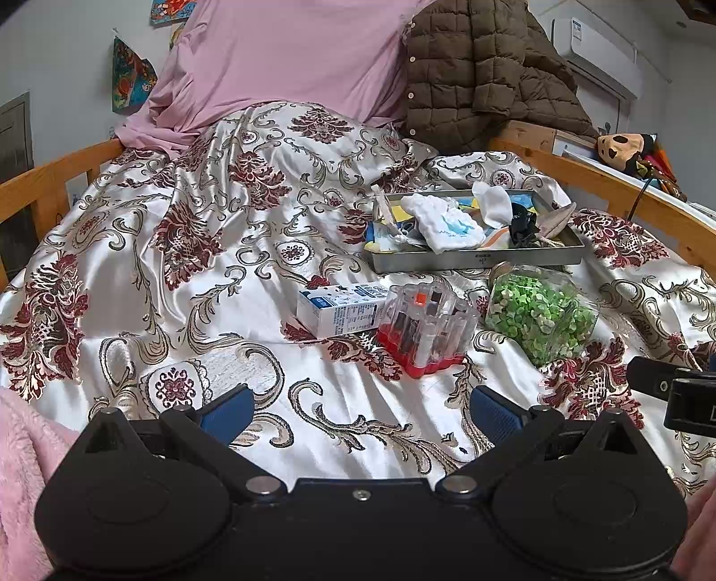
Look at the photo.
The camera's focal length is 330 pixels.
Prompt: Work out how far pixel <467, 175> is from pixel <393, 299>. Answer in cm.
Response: 64.0 centimeters

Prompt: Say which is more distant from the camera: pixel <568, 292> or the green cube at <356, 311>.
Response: Not visible

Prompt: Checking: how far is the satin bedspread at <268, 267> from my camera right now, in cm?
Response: 43.8 centimeters

